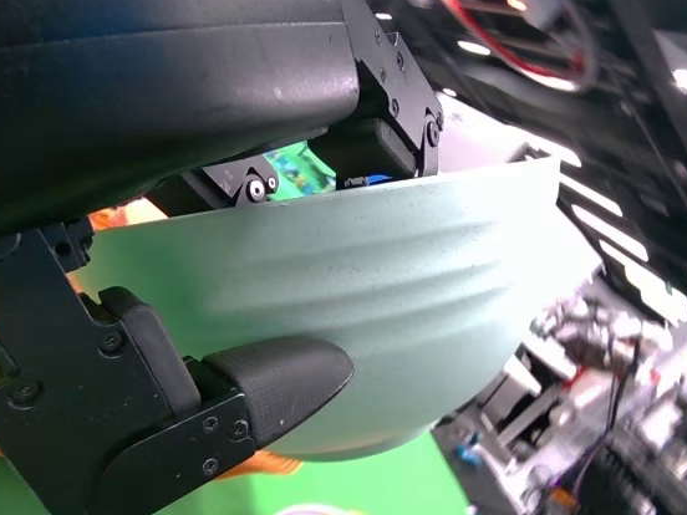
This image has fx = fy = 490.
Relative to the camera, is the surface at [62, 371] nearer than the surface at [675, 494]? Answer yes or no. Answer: yes
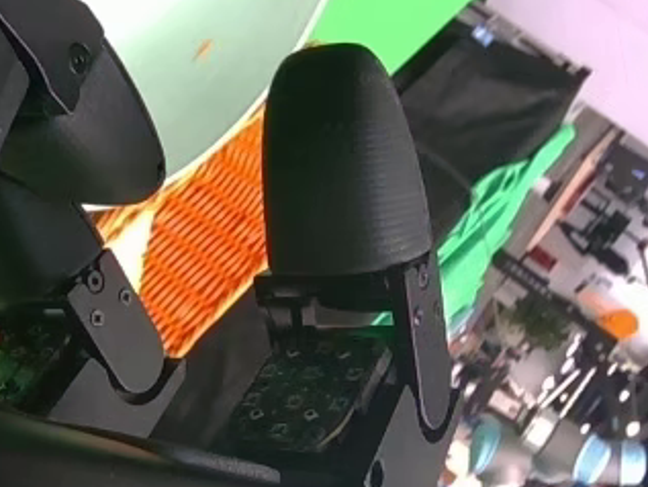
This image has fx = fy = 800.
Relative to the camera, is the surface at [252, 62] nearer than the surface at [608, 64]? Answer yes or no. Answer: yes
